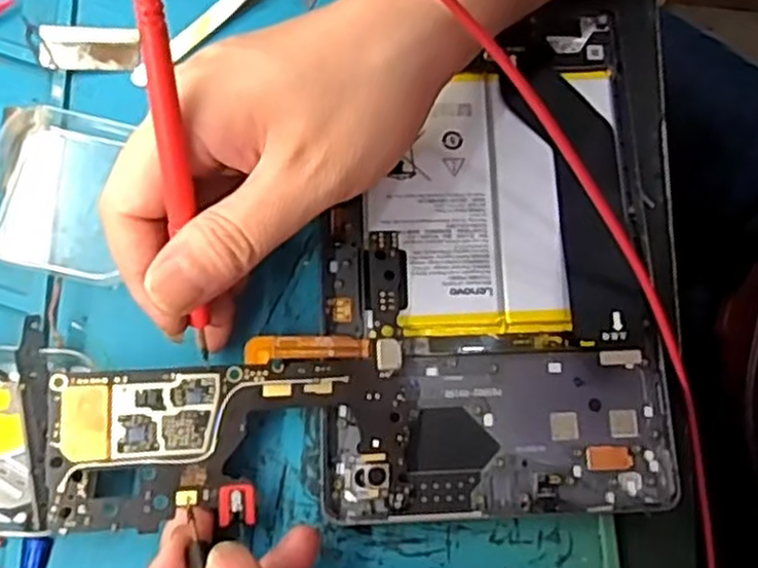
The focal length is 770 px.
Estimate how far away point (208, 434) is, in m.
0.267
